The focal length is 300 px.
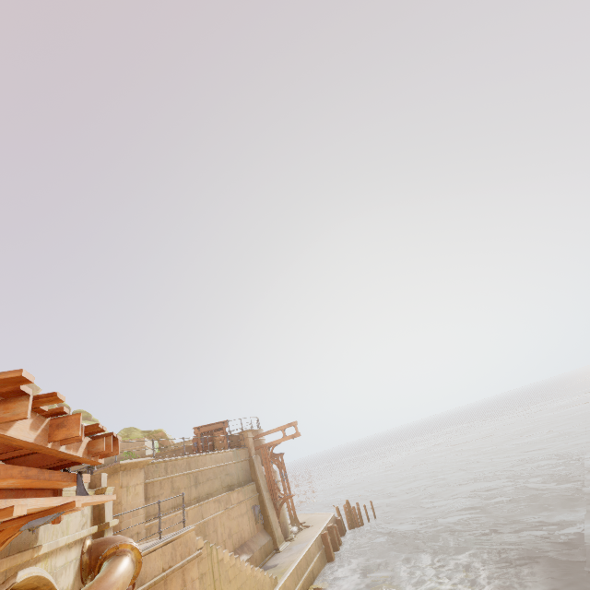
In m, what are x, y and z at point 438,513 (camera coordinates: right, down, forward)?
(11.47, 17.44, 23.59)

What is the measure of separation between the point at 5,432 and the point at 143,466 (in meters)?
11.3

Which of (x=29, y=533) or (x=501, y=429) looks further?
(x=501, y=429)

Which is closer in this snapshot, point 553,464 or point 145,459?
point 145,459

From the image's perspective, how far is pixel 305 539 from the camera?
18109 mm

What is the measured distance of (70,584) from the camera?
483cm

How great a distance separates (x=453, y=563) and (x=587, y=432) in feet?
106

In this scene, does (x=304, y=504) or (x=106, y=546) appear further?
(x=304, y=504)

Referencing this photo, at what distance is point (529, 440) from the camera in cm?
4112

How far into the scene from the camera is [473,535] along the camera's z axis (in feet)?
58.1

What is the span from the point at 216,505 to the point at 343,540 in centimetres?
1226

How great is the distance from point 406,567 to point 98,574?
1841 cm

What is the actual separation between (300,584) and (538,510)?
1544 cm

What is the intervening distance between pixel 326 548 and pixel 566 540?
1231 cm

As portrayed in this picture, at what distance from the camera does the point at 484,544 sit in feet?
53.1

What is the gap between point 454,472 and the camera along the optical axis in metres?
36.2

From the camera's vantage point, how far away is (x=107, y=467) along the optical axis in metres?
10.3

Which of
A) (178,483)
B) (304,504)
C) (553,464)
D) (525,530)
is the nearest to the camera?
(178,483)

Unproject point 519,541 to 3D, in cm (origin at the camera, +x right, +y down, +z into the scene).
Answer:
(1163, 1277, 1528)

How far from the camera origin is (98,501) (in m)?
3.82

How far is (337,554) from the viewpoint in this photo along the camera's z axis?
19188mm

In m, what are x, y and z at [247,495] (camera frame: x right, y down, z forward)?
(-2.87, 12.14, 17.86)

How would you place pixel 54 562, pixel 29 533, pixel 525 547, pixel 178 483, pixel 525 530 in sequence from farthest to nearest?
pixel 525 530
pixel 525 547
pixel 178 483
pixel 54 562
pixel 29 533
